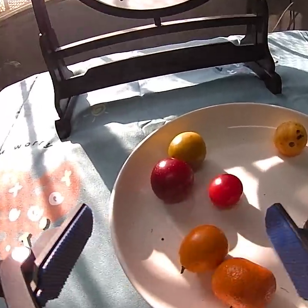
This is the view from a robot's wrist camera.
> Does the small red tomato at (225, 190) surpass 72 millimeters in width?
No
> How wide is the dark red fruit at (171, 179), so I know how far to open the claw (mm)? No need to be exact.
40 millimeters
